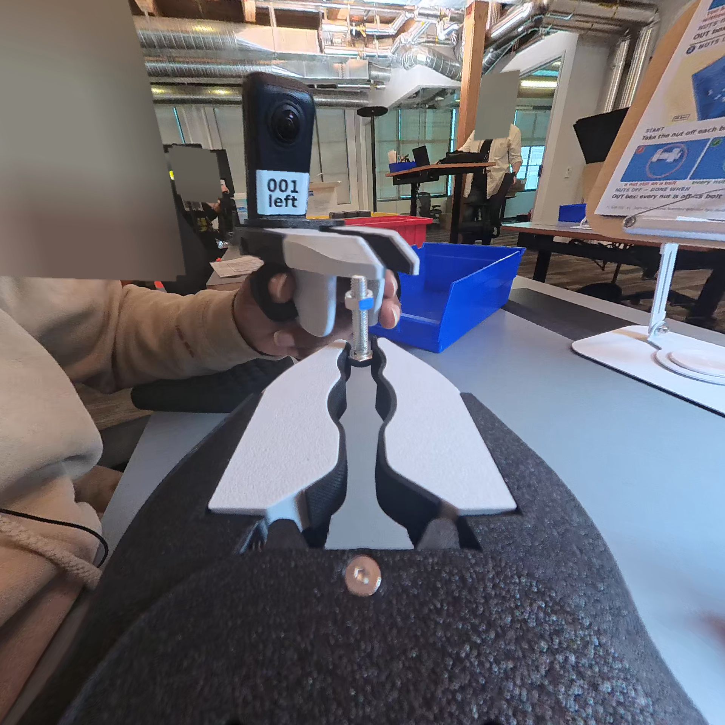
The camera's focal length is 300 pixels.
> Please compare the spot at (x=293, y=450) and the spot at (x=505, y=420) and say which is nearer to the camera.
the spot at (x=293, y=450)
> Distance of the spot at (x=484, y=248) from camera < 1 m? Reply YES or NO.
YES
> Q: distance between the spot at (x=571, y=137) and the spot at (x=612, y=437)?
about 5.721 m
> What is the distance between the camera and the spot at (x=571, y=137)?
about 4.211 m
